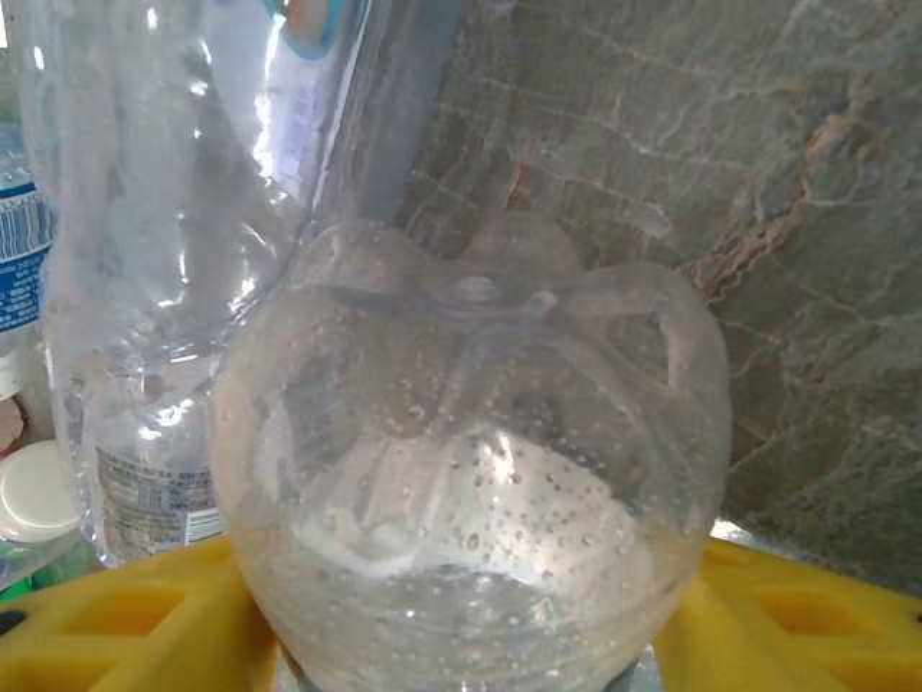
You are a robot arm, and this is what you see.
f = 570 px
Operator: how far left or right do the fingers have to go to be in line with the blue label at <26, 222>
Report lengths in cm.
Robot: Left: 12.5 centimetres
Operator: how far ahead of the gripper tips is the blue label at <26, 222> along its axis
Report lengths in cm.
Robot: 8.8 centimetres
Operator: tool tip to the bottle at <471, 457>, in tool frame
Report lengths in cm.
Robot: Right: 0.0 centimetres, then up: 3.2 centimetres, then back: 1.5 centimetres
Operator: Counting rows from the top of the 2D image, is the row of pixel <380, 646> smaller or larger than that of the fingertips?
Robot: Larger
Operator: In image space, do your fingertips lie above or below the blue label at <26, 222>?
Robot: Below
